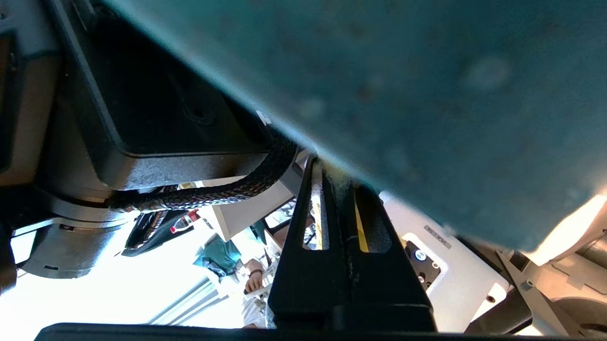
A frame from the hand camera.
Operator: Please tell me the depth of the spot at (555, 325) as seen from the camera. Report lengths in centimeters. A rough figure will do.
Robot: 34
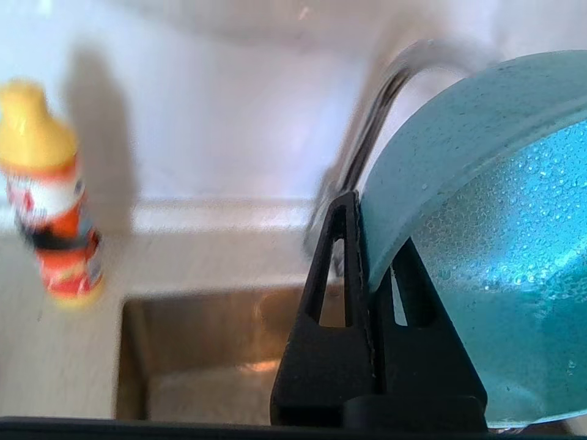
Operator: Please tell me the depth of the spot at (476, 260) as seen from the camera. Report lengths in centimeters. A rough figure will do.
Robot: 17
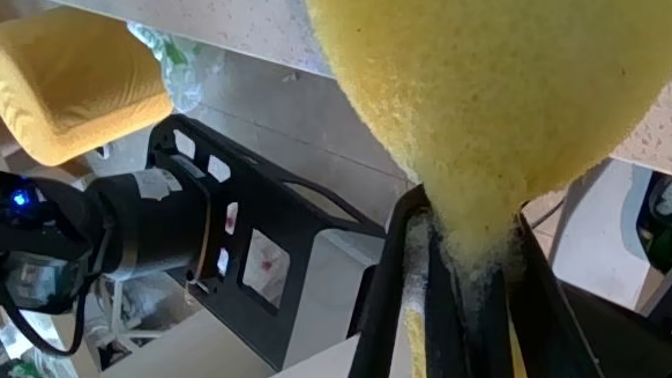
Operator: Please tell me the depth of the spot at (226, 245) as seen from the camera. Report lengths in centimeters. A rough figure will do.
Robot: 64
